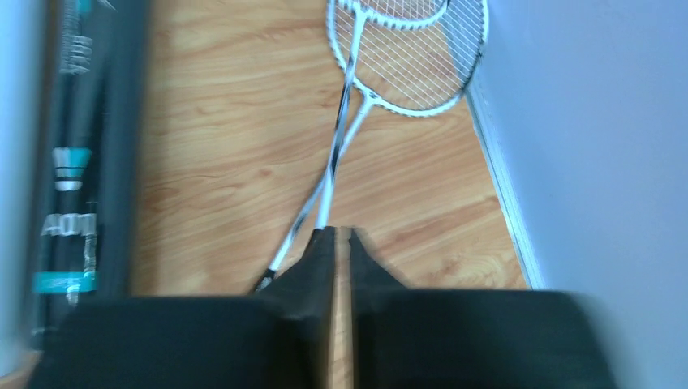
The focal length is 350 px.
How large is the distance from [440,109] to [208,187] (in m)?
0.272

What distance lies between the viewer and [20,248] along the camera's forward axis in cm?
24.1

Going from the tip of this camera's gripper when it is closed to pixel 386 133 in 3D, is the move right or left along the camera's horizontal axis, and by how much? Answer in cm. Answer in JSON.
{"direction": "right", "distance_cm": 5.8}

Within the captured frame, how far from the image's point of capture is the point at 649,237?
353mm

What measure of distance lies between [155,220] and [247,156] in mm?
100

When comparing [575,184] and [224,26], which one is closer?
[224,26]

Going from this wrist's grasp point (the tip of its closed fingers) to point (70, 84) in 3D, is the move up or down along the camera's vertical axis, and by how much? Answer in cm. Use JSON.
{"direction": "up", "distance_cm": 9.4}

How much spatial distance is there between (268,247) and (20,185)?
0.630ft

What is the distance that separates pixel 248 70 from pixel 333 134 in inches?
4.15

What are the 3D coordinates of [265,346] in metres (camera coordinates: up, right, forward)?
(-0.016, -0.008, 0.035)

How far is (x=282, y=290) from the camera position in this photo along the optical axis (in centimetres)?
8.0

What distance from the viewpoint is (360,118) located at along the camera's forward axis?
37.7 centimetres

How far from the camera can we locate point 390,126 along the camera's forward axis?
392mm

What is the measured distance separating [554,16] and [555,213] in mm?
232

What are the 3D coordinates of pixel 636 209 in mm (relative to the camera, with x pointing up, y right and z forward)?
(-17, 305, 355)

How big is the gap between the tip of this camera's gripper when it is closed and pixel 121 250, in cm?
18.2

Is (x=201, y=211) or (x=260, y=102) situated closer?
(x=201, y=211)

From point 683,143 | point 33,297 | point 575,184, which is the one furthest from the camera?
point 575,184

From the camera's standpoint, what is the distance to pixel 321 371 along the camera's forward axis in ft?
0.214

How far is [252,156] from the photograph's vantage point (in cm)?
34.0

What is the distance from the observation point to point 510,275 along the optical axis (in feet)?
1.396

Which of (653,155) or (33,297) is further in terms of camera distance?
(653,155)

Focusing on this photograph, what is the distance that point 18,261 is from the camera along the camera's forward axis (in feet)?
0.786

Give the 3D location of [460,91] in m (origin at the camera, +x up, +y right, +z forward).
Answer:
(0.124, 0.147, 0.423)

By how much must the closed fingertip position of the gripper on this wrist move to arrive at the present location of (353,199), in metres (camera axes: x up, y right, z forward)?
(0.010, 0.020, 0.220)

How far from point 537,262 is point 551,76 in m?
0.228

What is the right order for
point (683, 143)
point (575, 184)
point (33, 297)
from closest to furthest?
point (33, 297)
point (683, 143)
point (575, 184)
